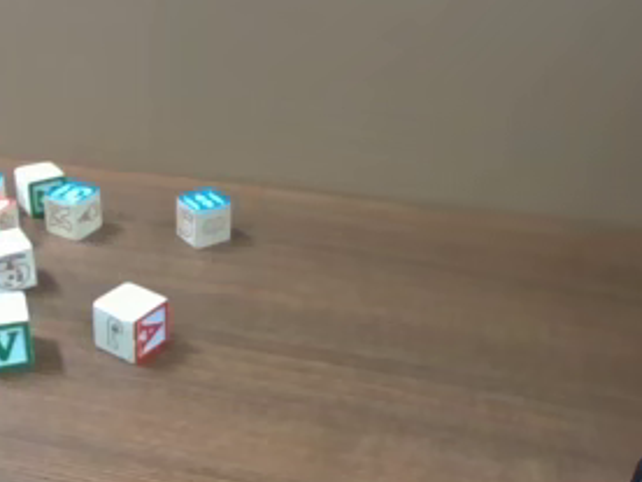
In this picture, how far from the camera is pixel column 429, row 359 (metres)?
Measured from the camera, pixel column 429, row 359 is 0.429 m away.
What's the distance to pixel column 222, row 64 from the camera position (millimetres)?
The z-distance from the camera to pixel column 222, row 64 is 585 mm.
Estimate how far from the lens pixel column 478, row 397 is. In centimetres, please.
From the lens, pixel column 478, row 397 is about 40.6 cm away.
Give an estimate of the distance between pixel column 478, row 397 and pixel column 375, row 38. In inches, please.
The actual distance between pixel column 478, row 397 and pixel column 375, row 38 is close to 11.1 in.
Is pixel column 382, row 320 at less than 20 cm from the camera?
No
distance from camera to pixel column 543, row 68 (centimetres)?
The range from the camera to pixel column 543, row 68 is 55.8 cm.
